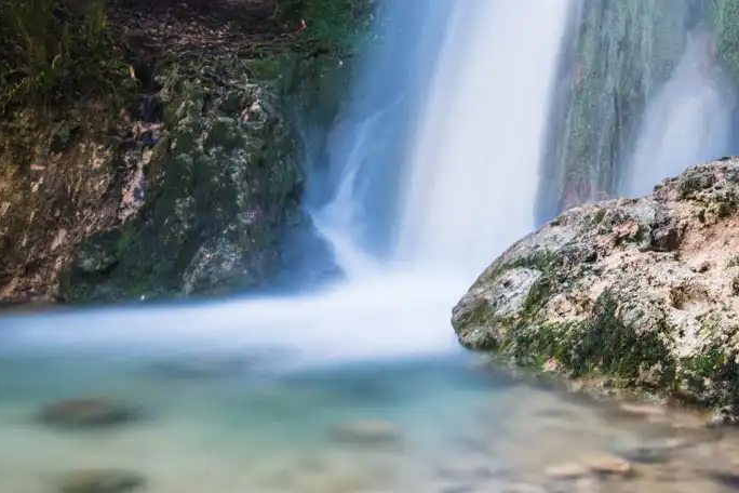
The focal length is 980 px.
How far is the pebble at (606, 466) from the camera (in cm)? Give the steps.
Edges: (583, 464), (634, 467)
Physical span ≈ 17.7 cm
Span in pixels = √((634 - 583)² + (467 - 464)²) = 51 px
Distance = focal length · physical span / span in pixels = 980 · 17.7 / 51 = 340.1 cm
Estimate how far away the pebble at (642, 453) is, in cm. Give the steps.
Edges: (621, 454), (672, 452)
Physical span ≈ 18.3 cm
Span in pixels = √((672 - 621)² + (454 - 452)²) = 51 px
Distance = focal length · physical span / span in pixels = 980 · 18.3 / 51 = 351.6 cm
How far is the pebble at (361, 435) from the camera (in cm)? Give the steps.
Edges: (330, 434), (399, 434)
Physical span ≈ 28.7 cm
Span in pixels = 399 - 330 = 69 px
Distance = focal length · physical span / span in pixels = 980 · 28.7 / 69 = 407.6 cm
